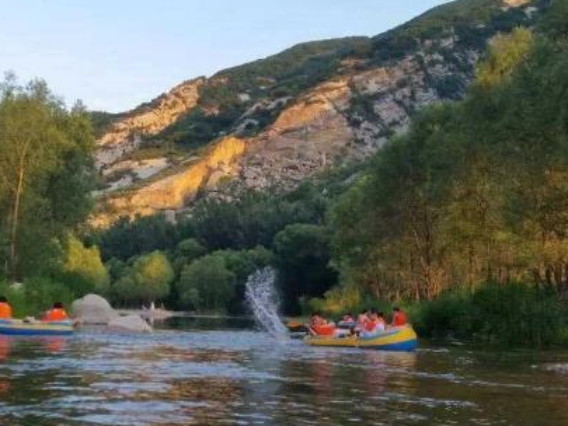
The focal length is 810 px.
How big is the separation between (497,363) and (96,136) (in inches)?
1456

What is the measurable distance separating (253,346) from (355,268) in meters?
42.9

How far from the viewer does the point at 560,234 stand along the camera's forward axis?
36950mm

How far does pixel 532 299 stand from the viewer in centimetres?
3414

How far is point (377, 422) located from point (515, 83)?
1090 inches

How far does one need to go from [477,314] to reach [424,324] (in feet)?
20.3

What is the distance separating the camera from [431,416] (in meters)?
11.8

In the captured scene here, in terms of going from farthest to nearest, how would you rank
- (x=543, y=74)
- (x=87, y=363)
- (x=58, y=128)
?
1. (x=58, y=128)
2. (x=543, y=74)
3. (x=87, y=363)

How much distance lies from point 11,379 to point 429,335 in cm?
2904

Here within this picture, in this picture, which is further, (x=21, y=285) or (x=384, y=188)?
(x=384, y=188)

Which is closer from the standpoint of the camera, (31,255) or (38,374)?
(38,374)

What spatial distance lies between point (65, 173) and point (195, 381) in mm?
38721

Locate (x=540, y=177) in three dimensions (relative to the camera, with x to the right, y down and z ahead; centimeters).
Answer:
(1103, -152, 3651)

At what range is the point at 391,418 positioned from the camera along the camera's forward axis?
11533 mm

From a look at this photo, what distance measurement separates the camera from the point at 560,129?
31.1 meters

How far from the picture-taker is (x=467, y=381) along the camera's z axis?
17.2m

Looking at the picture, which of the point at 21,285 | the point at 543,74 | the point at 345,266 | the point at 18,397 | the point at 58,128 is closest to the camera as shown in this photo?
the point at 18,397

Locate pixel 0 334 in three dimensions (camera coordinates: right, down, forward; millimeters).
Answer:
(-10156, 4354, 28080)

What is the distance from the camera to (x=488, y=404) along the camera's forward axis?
13.5 m

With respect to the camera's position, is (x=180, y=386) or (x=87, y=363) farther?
(x=87, y=363)

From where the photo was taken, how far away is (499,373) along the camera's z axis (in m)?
19.5

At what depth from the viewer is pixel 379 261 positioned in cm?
6514

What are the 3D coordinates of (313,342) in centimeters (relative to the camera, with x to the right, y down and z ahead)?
(108, 487, 3047)
